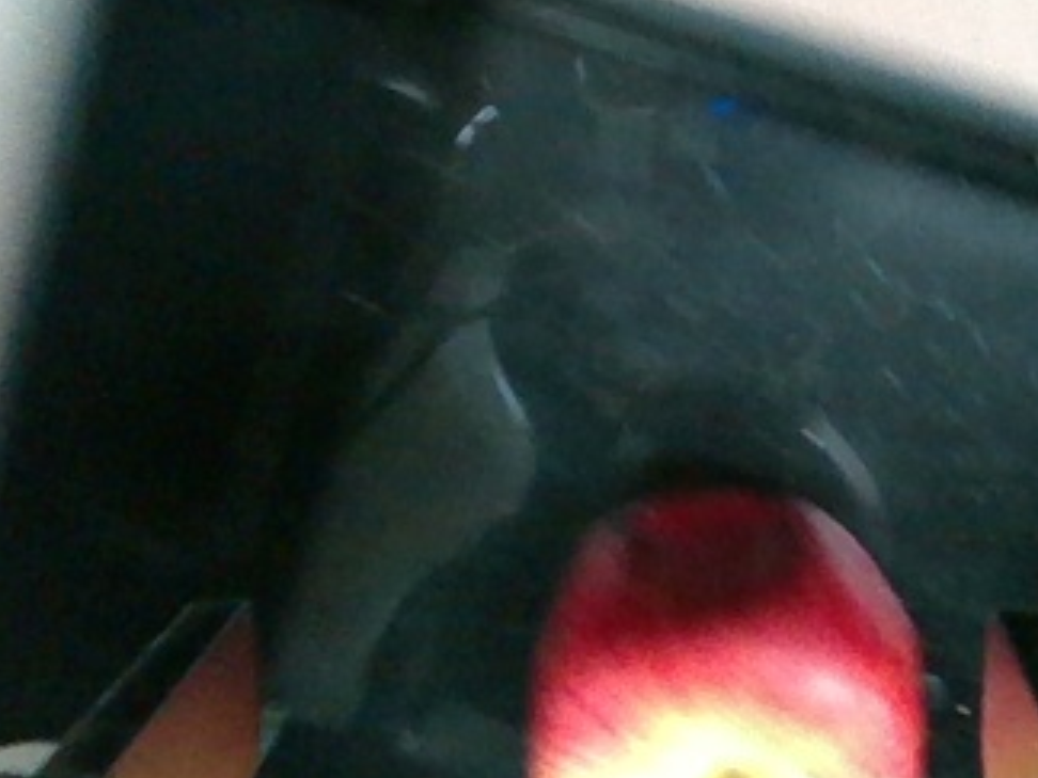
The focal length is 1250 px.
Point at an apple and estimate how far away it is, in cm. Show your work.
Pixel: (728, 670)
Edges: (530, 718), (924, 718)
Size in the image = 924 - 530 = 394 px
Real size ≈ 6.3 cm
Depth = focal length * real size / size in the image = 1250 * 6.3 / 394 = 20.0 cm
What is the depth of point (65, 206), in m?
0.255
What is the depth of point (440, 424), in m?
0.256
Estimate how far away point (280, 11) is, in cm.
24.7
